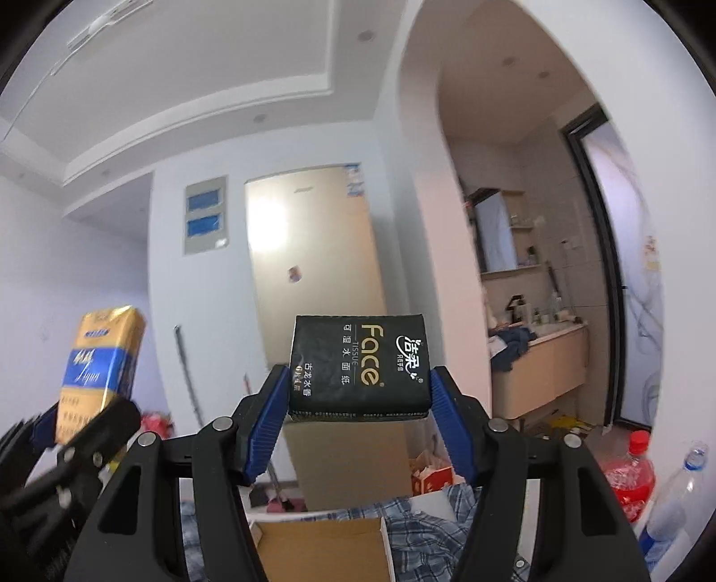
Prompt: Given the spot at <516, 500> and the spot at <292, 195>, return the one farther from the camera. Use a full sentence.
Response: Depth comparison of the spot at <516, 500> and the spot at <292, 195>: the farther is the spot at <292, 195>.

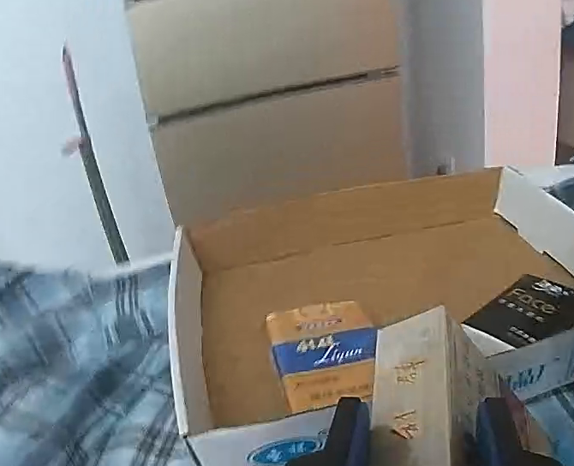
Prompt: Given the spot at <127, 333> and the spot at <51, 246>, return the one farther from the camera. Use a full sentence.
Response: Depth comparison of the spot at <127, 333> and the spot at <51, 246>: the farther is the spot at <51, 246>.

